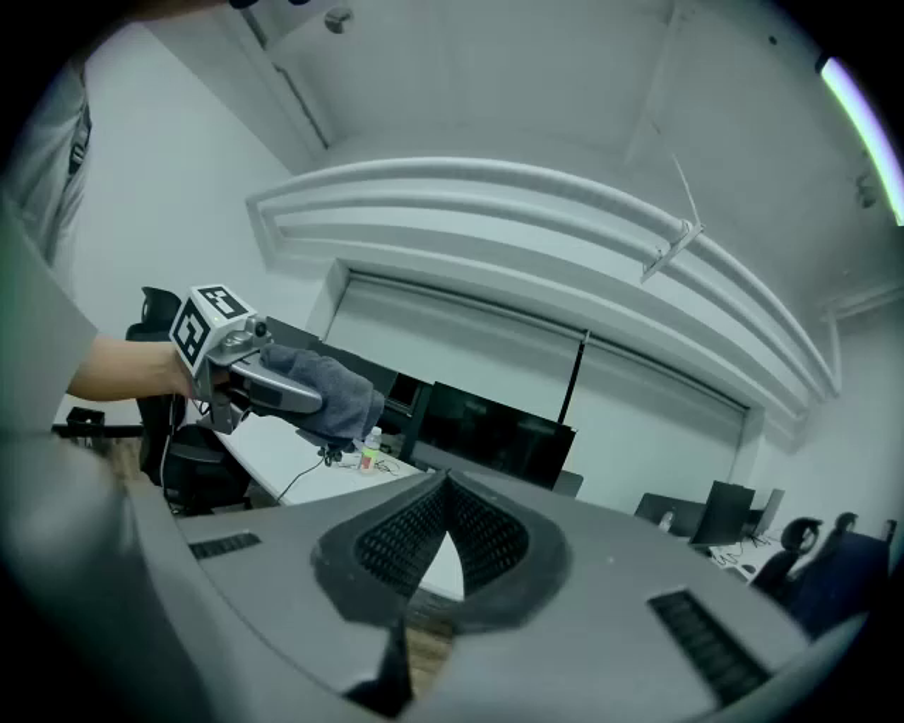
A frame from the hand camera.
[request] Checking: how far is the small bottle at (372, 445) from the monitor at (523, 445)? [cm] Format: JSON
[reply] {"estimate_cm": 59.6}
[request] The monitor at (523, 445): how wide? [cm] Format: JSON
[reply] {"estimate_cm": 25.5}
